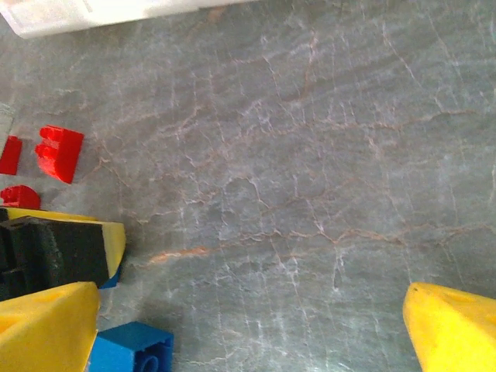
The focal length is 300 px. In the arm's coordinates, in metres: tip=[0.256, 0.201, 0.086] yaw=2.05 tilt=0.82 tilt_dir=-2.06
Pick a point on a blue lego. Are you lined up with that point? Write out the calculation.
Blue lego: at (128, 349)
Going straight down, the gripper lands at: (324, 275)
Gap right in the image ~ -0.105 m
Gap up in the image ~ -0.042 m
Image right, in the arm's axes = (cos(yaw), sin(yaw)) = (cos(2.05), sin(2.05)) = (-0.461, 0.887)
Image up, in the arm's axes = (-sin(yaw), cos(yaw)) = (-0.887, -0.461)
Move = gap right * image right + gap up * image up = -0.105 * (-0.461, 0.887) + (-0.042) * (-0.887, -0.461) = (0.086, -0.074) m
Goal = tip + move = (0.256, 0.201) + (0.086, -0.074) = (0.342, 0.127) m
Length of the move = sqrt(0.086**2 + (-0.074)**2) = 0.113 m
Lined up (within 0.02 m)? 0.113 >= 0.02, so no
